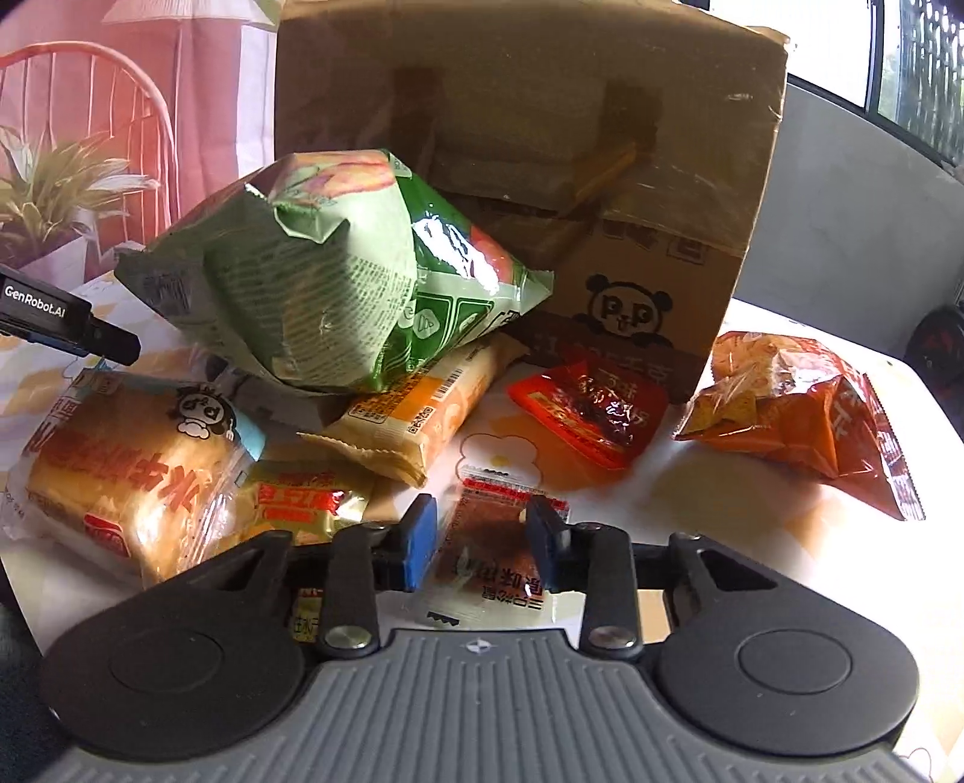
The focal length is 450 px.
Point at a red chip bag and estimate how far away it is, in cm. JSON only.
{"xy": [604, 409], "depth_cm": 22.5}
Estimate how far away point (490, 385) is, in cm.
24.3
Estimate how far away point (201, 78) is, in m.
0.39
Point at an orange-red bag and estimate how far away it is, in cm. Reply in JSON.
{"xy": [784, 400], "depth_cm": 16.3}
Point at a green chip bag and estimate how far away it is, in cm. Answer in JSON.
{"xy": [326, 273], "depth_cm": 10.1}
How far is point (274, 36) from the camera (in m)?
0.45
